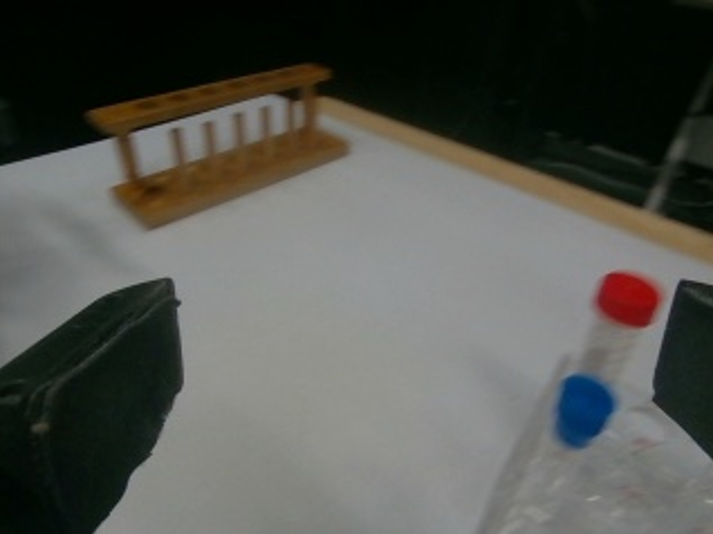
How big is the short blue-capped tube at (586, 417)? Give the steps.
Physical size: about 2.1 cm
Endpoints: (586, 375), (586, 445)
Apparent size = 445 - 375 = 70 px
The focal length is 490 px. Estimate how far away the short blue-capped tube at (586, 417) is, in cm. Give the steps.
Depth = focal length * physical size / apparent size = 490 * 2.1 / 70 = 14.7 cm
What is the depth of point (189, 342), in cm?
31.1
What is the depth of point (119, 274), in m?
0.36
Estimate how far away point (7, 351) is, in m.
0.30
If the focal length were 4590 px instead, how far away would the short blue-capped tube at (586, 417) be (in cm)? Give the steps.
Depth = focal length * physical size / apparent size = 4590 * 2.1 / 70 = 137.7 cm
